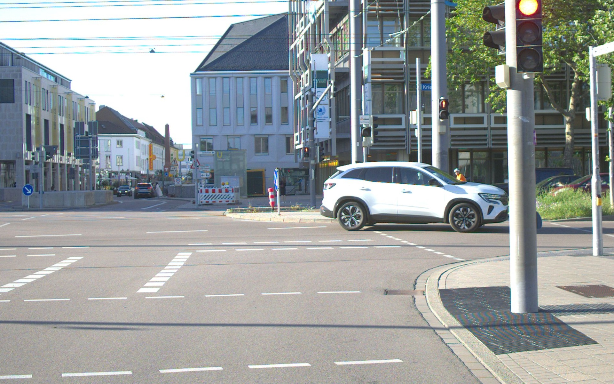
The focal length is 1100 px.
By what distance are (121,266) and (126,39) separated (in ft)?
56.6

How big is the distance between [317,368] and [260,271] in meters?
7.98

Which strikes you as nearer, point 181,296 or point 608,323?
point 608,323

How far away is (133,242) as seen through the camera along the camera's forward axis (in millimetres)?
23168

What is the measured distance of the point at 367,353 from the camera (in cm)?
917

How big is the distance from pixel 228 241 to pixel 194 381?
15.1m

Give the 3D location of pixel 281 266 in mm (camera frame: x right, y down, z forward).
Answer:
(-379, 1242, 17535)

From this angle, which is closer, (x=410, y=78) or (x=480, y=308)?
(x=480, y=308)

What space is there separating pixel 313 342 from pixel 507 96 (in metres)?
65.2

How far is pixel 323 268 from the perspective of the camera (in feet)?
55.7

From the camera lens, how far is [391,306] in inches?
485

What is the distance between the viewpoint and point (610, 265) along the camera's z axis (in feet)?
55.7

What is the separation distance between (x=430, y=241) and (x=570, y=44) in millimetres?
37693

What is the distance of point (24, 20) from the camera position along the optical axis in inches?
1435

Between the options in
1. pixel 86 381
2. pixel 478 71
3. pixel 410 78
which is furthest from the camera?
pixel 410 78

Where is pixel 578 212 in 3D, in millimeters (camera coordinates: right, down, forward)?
(7461, 642, 29843)

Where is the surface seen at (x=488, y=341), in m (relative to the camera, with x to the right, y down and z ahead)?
(1.61, 1.34, 9.64)

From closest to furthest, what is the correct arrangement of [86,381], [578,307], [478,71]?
[86,381] → [578,307] → [478,71]

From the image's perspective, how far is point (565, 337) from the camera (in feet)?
31.7

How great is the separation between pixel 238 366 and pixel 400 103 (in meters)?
64.4

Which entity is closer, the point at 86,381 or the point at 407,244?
the point at 86,381

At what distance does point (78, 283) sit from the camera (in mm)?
15026

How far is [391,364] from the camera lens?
8.67 meters
